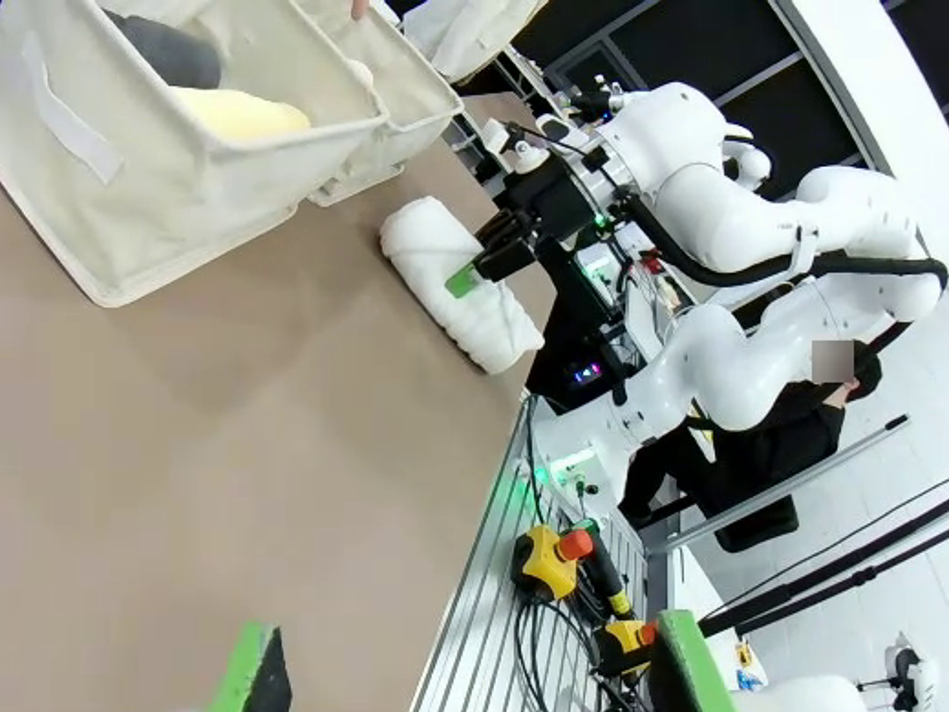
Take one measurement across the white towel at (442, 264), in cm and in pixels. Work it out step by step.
True span ≈ 20.7 cm
Endpoints: (402, 207), (512, 364)
Apparent span = √((512 − 402)² + (364 − 207)²) = 192 px
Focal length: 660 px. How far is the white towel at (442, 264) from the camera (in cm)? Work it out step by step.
Depth = focal length × true span ÷ apparent span = 660 × 20.7 ÷ 192 = 71.2 cm
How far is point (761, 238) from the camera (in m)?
0.597
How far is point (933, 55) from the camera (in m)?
2.786
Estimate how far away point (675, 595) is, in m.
1.228
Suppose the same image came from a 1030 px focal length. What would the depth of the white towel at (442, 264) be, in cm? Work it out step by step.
Depth = focal length × true span ÷ apparent span = 1030 × 20.7 ÷ 192 = 111.0 cm
